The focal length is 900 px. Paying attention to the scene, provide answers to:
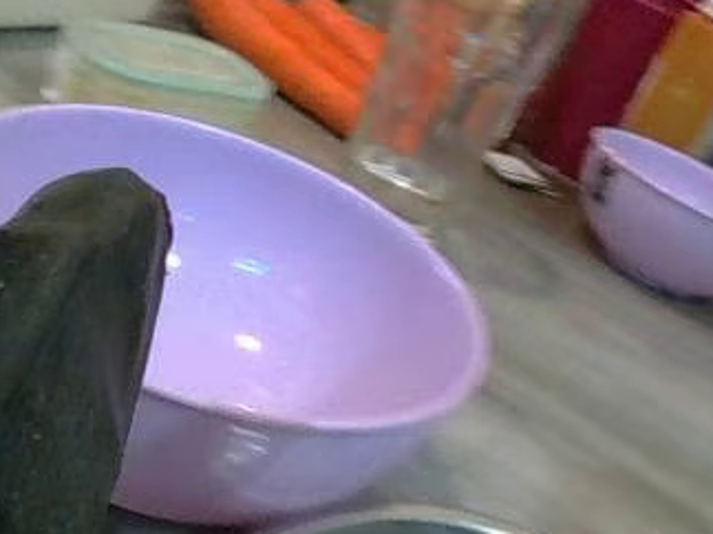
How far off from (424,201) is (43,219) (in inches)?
13.59

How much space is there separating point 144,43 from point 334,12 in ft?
0.881

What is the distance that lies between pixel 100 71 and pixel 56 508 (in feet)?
1.027

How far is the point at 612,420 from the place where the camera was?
357mm

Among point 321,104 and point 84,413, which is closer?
point 84,413

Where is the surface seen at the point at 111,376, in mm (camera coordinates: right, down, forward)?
(-22, 10, 82)

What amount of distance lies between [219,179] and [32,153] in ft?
0.197

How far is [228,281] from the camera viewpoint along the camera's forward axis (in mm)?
270

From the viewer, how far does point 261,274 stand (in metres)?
0.274

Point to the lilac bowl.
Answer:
[243,321]

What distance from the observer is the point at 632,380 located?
0.398 meters

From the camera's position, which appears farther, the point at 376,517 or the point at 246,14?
the point at 246,14

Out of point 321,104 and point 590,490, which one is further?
point 321,104

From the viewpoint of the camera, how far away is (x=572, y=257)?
50.8 centimetres

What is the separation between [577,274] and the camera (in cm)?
48.7

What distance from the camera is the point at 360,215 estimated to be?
0.280m

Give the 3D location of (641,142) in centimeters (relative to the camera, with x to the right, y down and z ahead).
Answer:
(18.4, -8.1, 57.3)

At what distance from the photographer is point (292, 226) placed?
279 mm
